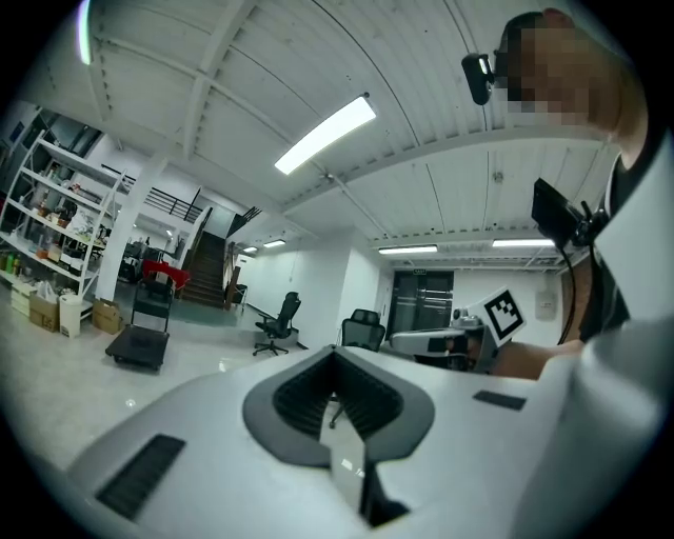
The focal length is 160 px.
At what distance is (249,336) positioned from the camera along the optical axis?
7.562 ft

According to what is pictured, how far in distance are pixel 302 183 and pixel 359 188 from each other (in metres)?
0.936

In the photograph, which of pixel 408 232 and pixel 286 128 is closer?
pixel 286 128

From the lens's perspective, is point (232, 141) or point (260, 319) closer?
point (232, 141)

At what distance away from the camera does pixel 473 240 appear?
2.262m

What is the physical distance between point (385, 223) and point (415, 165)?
142.4 cm

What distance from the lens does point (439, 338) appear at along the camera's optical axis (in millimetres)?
174

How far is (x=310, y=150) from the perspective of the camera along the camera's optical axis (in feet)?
4.161

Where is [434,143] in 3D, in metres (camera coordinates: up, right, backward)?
(1.192, 0.933, -1.134)

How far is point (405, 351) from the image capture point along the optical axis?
0.631 ft

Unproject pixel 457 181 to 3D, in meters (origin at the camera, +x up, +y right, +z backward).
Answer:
(1.082, 1.500, -1.538)

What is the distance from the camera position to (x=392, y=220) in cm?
280.5

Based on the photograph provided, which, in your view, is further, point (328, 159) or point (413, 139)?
point (328, 159)

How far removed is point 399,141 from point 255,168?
2003 millimetres

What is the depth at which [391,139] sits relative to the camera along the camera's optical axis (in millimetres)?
1324

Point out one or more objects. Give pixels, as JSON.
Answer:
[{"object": "cart", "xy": [138, 345]}]

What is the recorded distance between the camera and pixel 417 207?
89.30 inches

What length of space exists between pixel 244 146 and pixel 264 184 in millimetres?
640
